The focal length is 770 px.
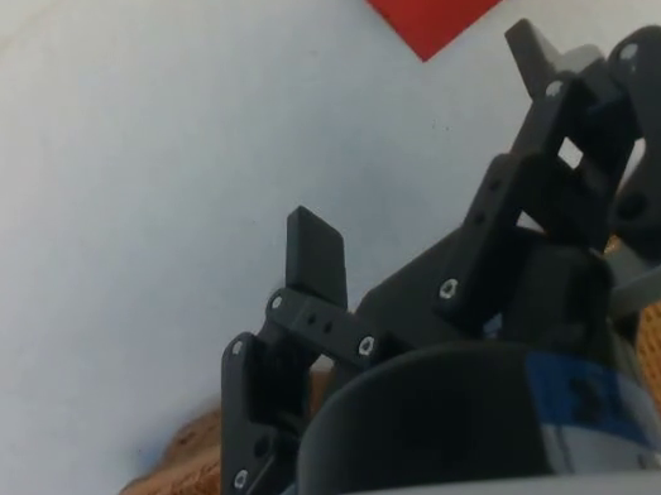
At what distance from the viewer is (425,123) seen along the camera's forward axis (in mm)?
370

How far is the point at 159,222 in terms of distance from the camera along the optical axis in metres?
0.42

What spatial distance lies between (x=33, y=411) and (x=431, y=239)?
311mm

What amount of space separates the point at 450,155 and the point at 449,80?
42mm

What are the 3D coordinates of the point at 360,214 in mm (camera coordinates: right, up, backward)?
(16, 18, -410)

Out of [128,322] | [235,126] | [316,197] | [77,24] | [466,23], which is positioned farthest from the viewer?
[128,322]

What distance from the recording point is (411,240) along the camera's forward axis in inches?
16.56

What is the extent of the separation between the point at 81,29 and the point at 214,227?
0.408 feet

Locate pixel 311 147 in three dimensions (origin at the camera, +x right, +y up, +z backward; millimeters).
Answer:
(-9, 50, -382)

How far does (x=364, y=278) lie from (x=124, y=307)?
0.15 m

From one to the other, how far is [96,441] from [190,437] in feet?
0.29

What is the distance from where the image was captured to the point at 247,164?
0.39m

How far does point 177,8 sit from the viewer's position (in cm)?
33.6

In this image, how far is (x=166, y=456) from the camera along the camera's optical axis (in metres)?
0.51

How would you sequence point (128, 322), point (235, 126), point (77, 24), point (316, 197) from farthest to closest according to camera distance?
1. point (128, 322)
2. point (316, 197)
3. point (235, 126)
4. point (77, 24)

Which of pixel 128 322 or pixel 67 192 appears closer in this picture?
pixel 67 192

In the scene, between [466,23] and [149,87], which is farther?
[149,87]

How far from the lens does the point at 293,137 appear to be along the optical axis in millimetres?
379

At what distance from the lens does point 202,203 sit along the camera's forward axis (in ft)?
1.34

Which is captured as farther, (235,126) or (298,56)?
(235,126)

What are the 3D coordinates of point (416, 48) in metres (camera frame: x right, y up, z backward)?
(0.033, 0.076, -0.294)

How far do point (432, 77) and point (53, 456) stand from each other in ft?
1.34

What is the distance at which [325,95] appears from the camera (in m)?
0.36
